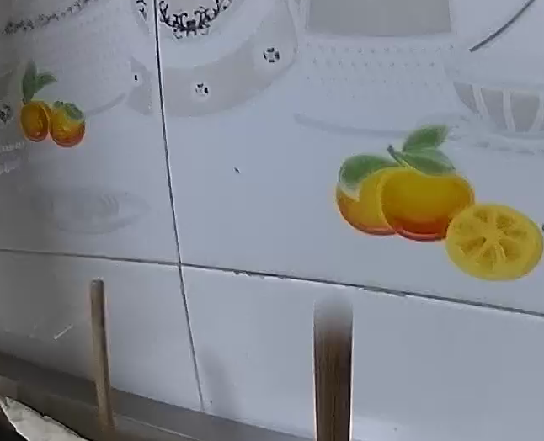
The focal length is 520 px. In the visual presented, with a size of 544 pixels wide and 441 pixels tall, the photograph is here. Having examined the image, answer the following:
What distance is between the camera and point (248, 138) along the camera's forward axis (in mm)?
263

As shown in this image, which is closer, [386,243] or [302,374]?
[386,243]

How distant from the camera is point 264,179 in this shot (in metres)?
0.267

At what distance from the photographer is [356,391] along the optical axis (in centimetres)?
28.0

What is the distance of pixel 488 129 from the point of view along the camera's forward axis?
0.690 ft

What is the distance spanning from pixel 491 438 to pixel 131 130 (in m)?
0.270

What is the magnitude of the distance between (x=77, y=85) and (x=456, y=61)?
8.58 inches

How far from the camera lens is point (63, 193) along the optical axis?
0.335 meters

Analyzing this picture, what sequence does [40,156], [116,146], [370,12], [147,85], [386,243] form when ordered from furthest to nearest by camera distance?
[40,156] → [116,146] → [147,85] → [386,243] → [370,12]

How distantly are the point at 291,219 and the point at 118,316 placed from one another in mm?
158

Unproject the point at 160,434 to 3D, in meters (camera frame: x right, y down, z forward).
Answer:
(-0.079, 0.143, 0.327)

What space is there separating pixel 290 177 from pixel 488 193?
96 mm

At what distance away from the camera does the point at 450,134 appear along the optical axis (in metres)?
0.219

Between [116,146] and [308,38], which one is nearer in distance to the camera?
[308,38]

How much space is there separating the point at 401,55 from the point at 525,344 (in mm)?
150

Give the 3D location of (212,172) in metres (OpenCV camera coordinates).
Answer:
(-0.032, -0.026, 0.279)

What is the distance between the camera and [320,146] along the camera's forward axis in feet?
0.815

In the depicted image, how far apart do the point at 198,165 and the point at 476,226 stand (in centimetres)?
14.7

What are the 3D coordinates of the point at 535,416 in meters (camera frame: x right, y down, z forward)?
(0.140, 0.099, 0.234)

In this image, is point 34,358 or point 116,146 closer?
point 116,146

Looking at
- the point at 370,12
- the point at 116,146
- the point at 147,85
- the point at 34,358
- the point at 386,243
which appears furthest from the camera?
the point at 34,358

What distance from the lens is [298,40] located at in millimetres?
237

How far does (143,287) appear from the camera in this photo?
32.8cm
